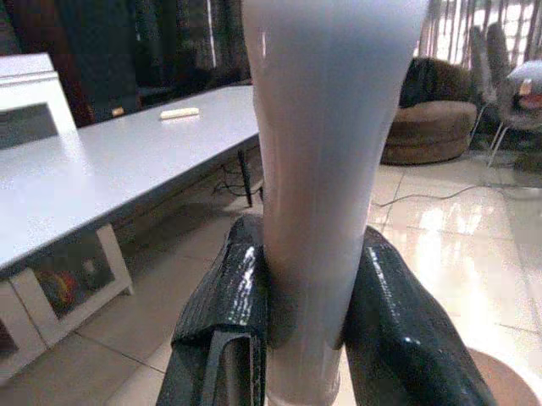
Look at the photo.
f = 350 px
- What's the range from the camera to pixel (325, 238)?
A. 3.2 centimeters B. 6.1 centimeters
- B
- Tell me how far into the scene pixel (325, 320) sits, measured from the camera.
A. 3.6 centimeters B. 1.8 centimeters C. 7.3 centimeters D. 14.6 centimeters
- C
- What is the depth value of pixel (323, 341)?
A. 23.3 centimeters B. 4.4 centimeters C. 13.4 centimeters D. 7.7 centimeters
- D
